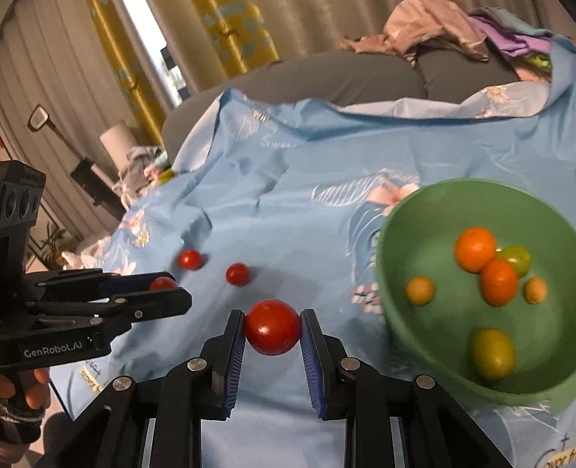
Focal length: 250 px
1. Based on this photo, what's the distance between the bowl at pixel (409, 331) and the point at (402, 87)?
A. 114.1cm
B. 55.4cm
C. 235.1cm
B
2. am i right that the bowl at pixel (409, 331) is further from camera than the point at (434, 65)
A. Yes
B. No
B
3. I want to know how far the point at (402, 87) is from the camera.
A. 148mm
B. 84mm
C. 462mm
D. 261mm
C
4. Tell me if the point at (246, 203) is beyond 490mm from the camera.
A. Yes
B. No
B
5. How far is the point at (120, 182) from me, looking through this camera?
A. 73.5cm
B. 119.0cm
A
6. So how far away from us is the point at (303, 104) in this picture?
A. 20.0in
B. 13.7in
A
